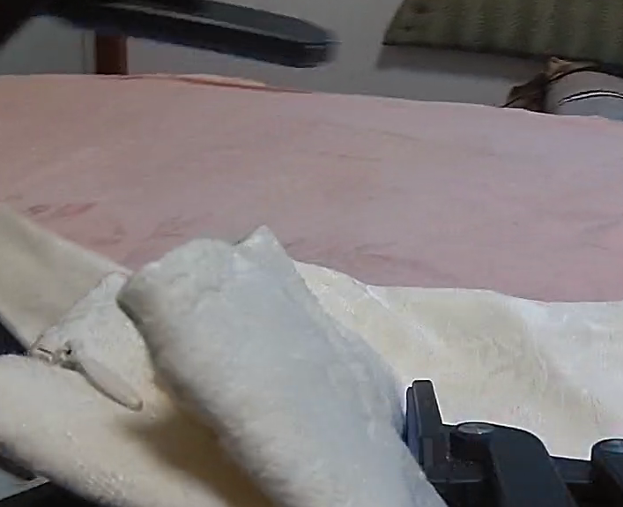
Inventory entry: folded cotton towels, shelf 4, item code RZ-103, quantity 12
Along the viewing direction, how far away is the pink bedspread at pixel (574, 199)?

464 mm

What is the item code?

RZ-103

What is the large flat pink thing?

A pink cloth or bedspread

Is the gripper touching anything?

The black gripper part at the lower right appears to be touching the whitish cloth.

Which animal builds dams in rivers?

The beaver

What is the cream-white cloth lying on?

The cream-white cloth is lying on the pink cloth.

